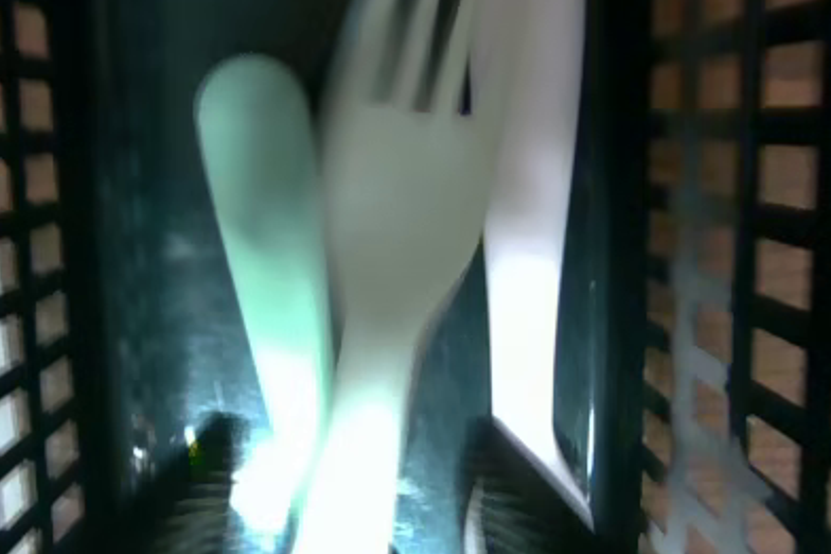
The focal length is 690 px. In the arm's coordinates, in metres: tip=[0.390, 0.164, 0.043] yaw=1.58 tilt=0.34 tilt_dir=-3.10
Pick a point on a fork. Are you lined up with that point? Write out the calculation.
Fork: at (422, 143)
Where the gripper would land: (354, 380)
Offset right in the image: about 0.012 m
Offset up in the image: about 0.045 m
Image right, in the arm's axes = (cos(yaw), sin(yaw)) = (cos(1.58), sin(1.58)) = (-0.009, 1.000)
Image up, in the arm's axes = (-sin(yaw), cos(yaw)) = (-1.000, -0.009)
Move = offset right * image right + offset up * image up = 0.012 * (-0.009, 1.000) + 0.045 * (-1.000, -0.009) = (-0.045, 0.012) m
New position = tip + move = (0.390, 0.164) + (-0.045, 0.012) = (0.345, 0.176) m
Distance to move = sqrt((-0.045)^2 + 0.012^2) = 0.047 m
Lined up (within 0.02 m)? 0.047 >= 0.02, so no
